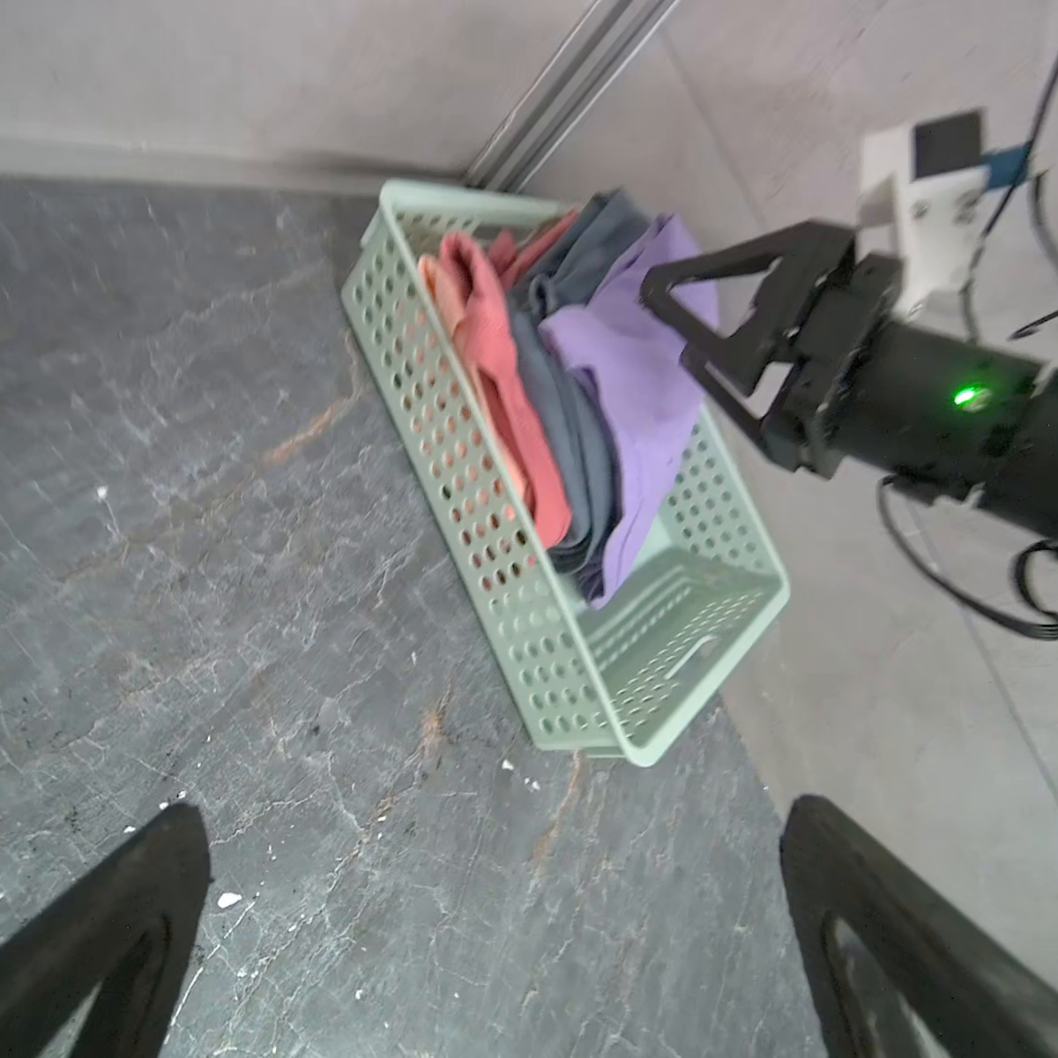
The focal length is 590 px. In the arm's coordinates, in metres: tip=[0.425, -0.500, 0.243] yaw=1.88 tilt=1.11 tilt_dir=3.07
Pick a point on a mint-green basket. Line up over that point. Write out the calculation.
Mint-green basket: at (659, 642)
Going straight down, the gripper lands at: (178, 864)
Gap right in the picture: about 0.314 m
Gap up in the picture: about 0.140 m
Picture right, in the arm's axes = (cos(yaw), sin(yaw)) = (cos(1.88), sin(1.88)) = (-0.304, 0.953)
Picture up, in the arm's axes = (-sin(yaw), cos(yaw)) = (-0.953, -0.304)
Move = gap right * picture right + gap up * picture up = 0.314 * (-0.304, 0.953) + 0.140 * (-0.953, -0.304) = (-0.229, 0.257) m
Target = tip + move = (0.425, -0.500) + (-0.229, 0.257) = (0.196, -0.243) m
Distance to move = sqrt((-0.229)^2 + 0.257^2) = 0.344 m
Already lined up (within 0.02 m)? 0.344 >= 0.02, so no
